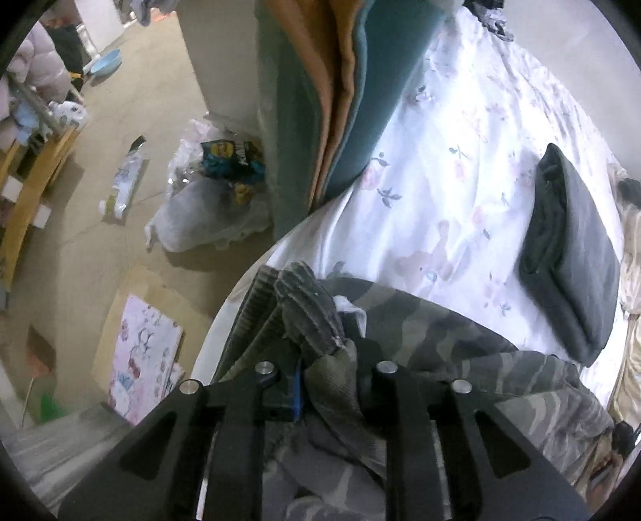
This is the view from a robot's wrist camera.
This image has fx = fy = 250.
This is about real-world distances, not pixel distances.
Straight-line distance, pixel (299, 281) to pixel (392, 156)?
0.132 m
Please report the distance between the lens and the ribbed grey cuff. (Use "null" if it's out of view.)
0.097 m
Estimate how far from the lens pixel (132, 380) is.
0.404 m
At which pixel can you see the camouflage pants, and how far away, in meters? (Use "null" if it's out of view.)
(481, 353), 0.157 m
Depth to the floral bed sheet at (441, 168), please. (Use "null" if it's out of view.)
0.181 m
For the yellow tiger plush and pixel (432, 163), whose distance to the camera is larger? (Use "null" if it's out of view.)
null
